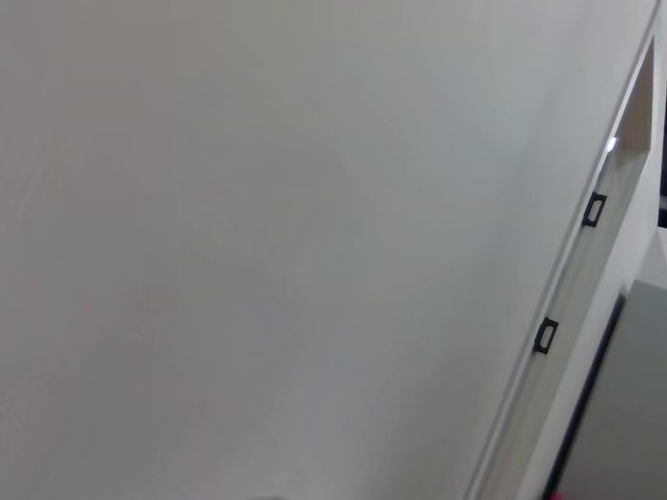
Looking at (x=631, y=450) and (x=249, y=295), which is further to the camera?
(x=631, y=450)

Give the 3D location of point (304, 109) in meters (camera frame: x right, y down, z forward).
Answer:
(-0.015, -0.103, 0.461)

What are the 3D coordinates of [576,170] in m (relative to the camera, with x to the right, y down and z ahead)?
(0.484, -0.157, 1.237)

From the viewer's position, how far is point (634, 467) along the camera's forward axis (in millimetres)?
2669

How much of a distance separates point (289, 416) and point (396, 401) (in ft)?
0.870

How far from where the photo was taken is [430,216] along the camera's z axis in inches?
28.30

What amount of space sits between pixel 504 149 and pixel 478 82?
6.66 inches

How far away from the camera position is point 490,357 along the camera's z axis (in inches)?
45.82

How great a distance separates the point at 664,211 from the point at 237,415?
10.890 feet

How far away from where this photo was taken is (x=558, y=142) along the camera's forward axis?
41.84 inches

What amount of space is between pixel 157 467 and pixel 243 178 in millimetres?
214

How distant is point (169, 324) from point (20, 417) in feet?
0.342

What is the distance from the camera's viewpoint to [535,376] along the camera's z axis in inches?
84.98

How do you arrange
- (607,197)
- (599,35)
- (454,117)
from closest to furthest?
(454,117) → (599,35) → (607,197)

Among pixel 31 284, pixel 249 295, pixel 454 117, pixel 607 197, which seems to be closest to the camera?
pixel 31 284

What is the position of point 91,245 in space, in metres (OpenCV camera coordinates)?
(-0.127, -0.003, 0.348)

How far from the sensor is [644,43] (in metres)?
1.346

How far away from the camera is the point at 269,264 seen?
1.606ft

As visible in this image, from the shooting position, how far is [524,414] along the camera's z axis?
7.086ft

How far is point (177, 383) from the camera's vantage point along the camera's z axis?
0.445 metres

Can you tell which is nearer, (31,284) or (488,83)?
(31,284)

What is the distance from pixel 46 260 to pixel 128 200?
0.181 feet

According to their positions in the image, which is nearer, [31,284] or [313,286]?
[31,284]
